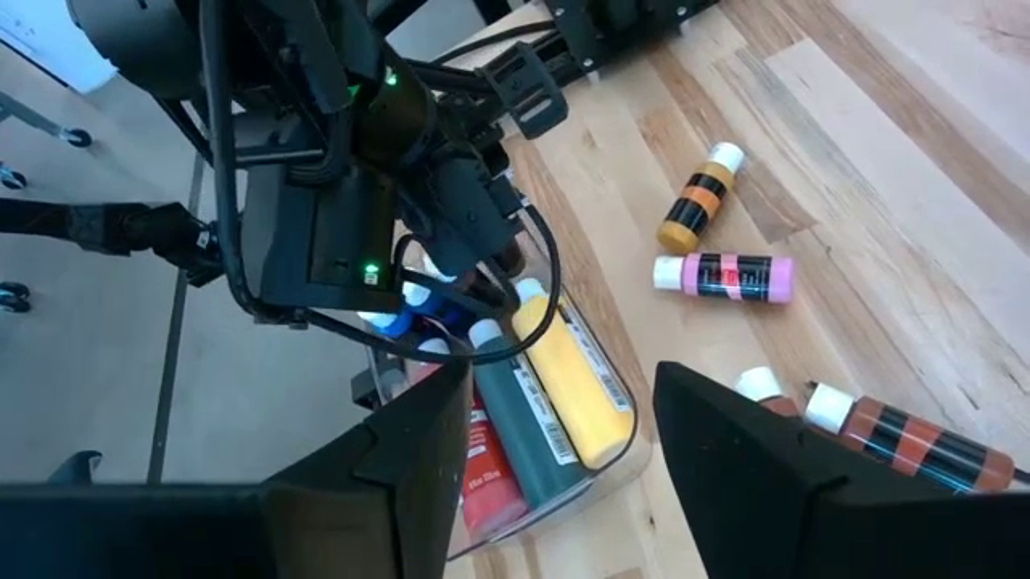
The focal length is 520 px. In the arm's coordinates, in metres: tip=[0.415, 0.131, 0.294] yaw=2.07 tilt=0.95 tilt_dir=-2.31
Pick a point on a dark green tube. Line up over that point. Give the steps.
Dark green tube: pixel (519, 414)
Going straight down, the gripper lands at: (719, 523)
Gap right in the image ≈ -0.123 m
Gap up in the image ≈ 0.075 m
Image right, in the arm's axes = (cos(yaw), sin(yaw)) = (cos(2.07), sin(2.07)) = (-0.479, 0.878)
Image up, in the arm's axes = (-sin(yaw), cos(yaw)) = (-0.878, -0.479)
Move = gap right * image right + gap up * image up = -0.123 * (-0.479, 0.878) + 0.075 * (-0.878, -0.479) = (-0.007, -0.144) m
Target = tip + move = (0.415, 0.131) + (-0.007, -0.144) = (0.408, -0.013) m
Length of the move = sqrt((-0.007)^2 + (-0.144)^2) = 0.144 m
Already lined up (within 0.02 m)? 0.144 >= 0.02, so no
